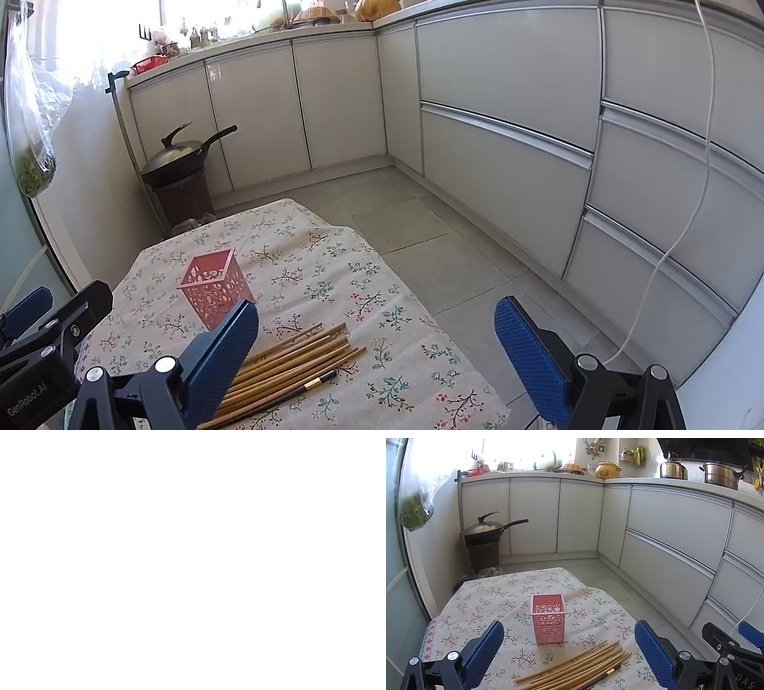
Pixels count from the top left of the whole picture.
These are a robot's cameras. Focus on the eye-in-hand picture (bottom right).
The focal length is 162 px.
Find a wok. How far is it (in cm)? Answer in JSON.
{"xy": [486, 529], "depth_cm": 90.4}
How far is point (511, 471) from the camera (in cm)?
144.3
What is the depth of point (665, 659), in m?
0.067
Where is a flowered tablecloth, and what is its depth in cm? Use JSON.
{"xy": [486, 605], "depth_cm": 46.8}
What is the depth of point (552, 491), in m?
1.182
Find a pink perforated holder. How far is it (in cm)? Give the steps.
Location: (547, 621)
Endpoints: (532, 619), (564, 618)
Apparent size = sqrt((564 - 532)^2 + (619 - 618)^2) = 32 px
Actual size: about 7.0 cm
Distance = focal length * actual size / apparent size = 162 * 7.0 / 32 = 35.4 cm
